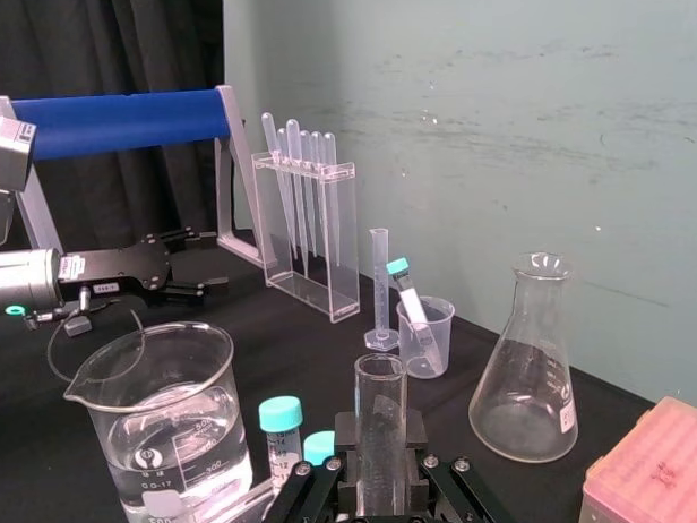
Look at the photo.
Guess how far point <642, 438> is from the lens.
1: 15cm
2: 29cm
2
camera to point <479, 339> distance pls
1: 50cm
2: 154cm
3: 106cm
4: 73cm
1
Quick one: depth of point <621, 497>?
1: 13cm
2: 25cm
2
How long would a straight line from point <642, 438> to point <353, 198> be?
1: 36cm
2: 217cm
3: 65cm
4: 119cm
1
